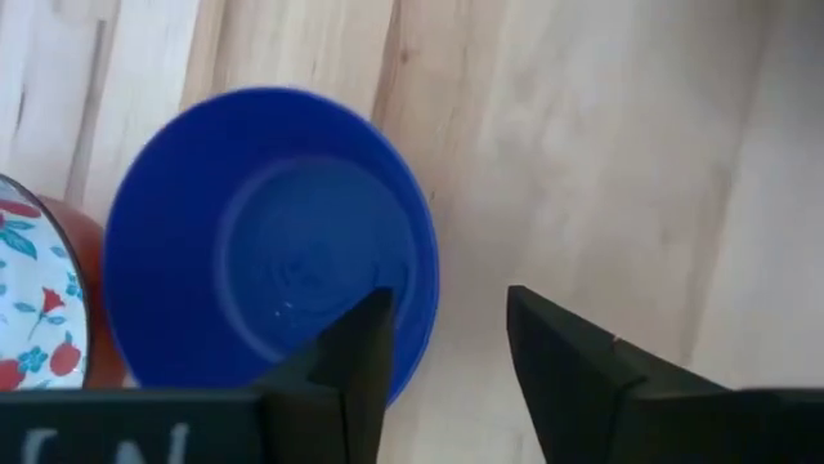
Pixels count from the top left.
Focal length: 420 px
### Gripper needs to go left or right to reach the blue bowl at (x=271, y=221)?
left

### How far is the floral mini bowl at (x=44, y=326) in front of your fingers, counting only the gripper's forward direction, in centimeters?
approx. 8 centimeters

### how far is the floral mini bowl at (x=44, y=326) off the gripper centerline, left or right, in centimeters?
left by 19 centimeters

### remaining TCP advance to the blue bowl at (x=271, y=221), in centimeters?
approx. 8 centimeters

### The floral mini bowl at (x=44, y=326) relative to the end effector axis, up/down, as seen from the wrist camera, in centimeters?
down by 5 centimeters

